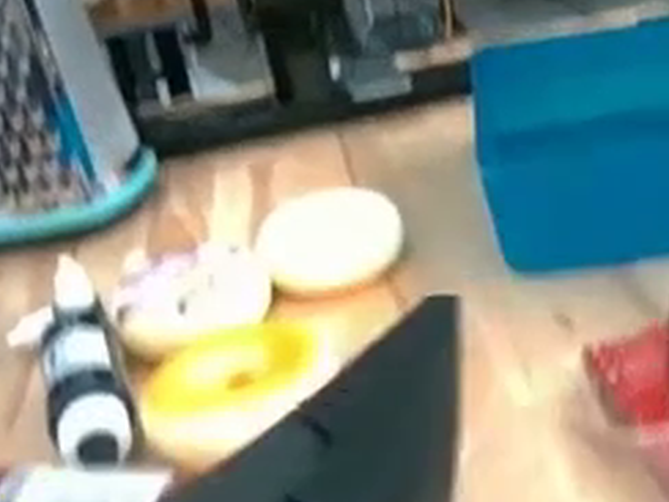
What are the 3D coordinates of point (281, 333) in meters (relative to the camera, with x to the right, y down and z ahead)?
(-0.021, 0.036, 0.412)

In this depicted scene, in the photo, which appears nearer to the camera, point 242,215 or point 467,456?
point 467,456

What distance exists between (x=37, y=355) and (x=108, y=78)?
23.7cm

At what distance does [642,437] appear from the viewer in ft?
1.031

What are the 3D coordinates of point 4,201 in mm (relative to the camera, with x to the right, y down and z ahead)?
(-208, -34, 623)

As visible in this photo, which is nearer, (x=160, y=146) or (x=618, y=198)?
(x=618, y=198)

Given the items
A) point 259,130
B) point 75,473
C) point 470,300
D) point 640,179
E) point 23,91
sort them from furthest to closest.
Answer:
1. point 259,130
2. point 23,91
3. point 470,300
4. point 640,179
5. point 75,473

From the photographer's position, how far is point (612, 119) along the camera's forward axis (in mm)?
644

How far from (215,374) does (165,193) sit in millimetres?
312

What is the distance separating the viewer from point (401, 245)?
531 millimetres

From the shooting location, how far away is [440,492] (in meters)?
0.091

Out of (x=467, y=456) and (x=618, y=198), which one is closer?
(x=467, y=456)

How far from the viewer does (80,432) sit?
1.258 ft

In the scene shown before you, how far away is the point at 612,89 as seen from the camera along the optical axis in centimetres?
63.9

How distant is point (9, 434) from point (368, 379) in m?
0.396

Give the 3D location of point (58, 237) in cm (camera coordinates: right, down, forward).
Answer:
(-18.2, -1.1, 64.8)

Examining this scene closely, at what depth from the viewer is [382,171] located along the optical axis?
642 millimetres

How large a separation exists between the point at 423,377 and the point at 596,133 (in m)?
0.581

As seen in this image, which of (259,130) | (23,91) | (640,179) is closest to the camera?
(640,179)

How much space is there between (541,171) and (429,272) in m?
0.095

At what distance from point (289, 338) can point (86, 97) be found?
0.304 meters

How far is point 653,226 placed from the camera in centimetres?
43.8

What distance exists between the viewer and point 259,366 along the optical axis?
40.1 cm
